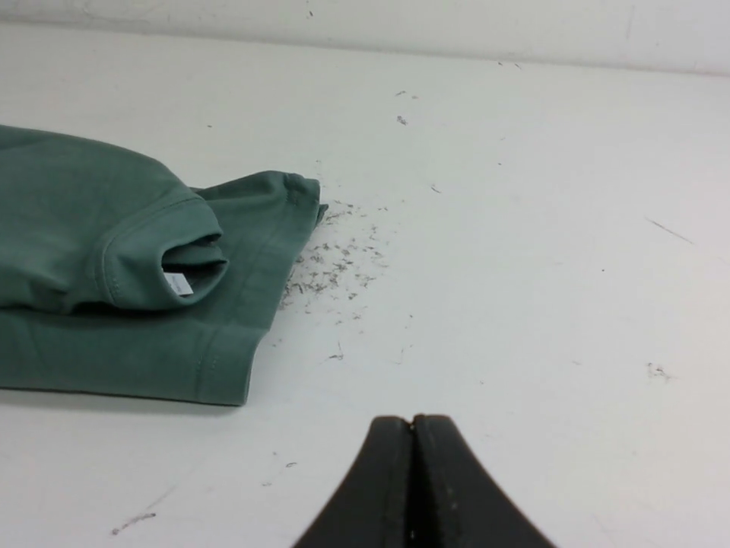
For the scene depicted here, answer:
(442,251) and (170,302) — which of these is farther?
(442,251)

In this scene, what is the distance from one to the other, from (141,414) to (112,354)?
0.103 ft

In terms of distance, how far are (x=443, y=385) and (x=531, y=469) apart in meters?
0.064

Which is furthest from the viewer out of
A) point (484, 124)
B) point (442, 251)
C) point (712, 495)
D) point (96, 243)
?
point (484, 124)

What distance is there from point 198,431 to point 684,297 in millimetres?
291

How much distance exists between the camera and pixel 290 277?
42.7 centimetres

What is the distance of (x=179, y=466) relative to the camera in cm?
30.5

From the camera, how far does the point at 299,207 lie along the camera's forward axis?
0.463m

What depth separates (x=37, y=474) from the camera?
30.2cm

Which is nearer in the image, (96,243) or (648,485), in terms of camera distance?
(648,485)

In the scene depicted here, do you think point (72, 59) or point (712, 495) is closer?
point (712, 495)

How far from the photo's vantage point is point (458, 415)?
33.0 cm

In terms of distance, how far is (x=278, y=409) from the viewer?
0.333 meters

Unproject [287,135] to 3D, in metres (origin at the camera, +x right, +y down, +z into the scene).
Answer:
(-0.068, -0.122, 0.613)

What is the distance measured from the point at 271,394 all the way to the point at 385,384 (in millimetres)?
57

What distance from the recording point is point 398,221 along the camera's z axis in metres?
0.486

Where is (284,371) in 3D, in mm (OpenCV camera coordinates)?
(-42, 50, 357)

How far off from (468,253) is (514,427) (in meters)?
0.154

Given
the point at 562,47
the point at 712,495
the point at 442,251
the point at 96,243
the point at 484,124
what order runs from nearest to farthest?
the point at 712,495 < the point at 96,243 < the point at 442,251 < the point at 484,124 < the point at 562,47

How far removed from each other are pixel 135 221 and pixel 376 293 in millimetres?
141

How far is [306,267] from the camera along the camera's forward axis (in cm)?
43.6

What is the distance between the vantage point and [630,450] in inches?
12.29

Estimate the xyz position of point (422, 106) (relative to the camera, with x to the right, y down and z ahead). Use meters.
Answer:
(0.056, -0.164, 0.674)
